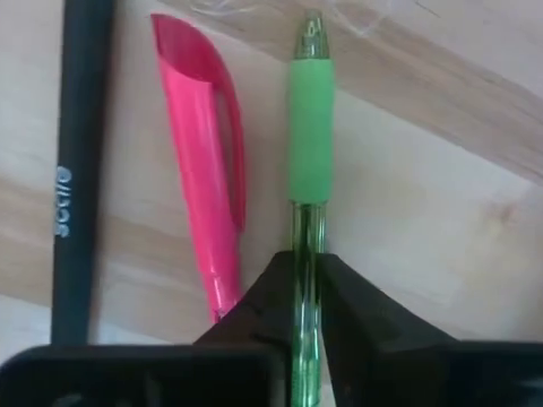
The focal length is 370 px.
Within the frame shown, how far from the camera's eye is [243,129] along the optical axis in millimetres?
94

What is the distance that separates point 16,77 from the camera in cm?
8.4

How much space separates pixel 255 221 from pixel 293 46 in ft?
0.150

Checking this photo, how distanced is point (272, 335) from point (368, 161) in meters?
0.058

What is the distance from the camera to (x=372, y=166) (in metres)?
0.101

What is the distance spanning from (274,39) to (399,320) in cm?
6.8

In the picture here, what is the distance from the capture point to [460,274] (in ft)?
0.387

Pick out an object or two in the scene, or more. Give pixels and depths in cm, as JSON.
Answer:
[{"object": "pink pen", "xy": [204, 170], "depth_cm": 8.7}, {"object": "black pen", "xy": [79, 170], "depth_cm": 8.7}, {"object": "green pen", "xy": [310, 136], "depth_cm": 9.0}]

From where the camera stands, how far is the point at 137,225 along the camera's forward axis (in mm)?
100

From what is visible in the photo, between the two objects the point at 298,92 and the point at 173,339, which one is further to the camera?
the point at 173,339

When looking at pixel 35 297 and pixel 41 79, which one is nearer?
pixel 41 79

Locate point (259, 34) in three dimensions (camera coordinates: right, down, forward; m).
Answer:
(-0.003, -0.040, 0.087)

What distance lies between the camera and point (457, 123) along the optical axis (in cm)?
9.9

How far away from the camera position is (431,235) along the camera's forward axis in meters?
0.111

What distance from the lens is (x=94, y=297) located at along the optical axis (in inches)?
4.21

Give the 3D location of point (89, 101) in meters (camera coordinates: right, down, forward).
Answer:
(-0.041, -0.023, 0.083)

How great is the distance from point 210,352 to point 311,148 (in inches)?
2.52
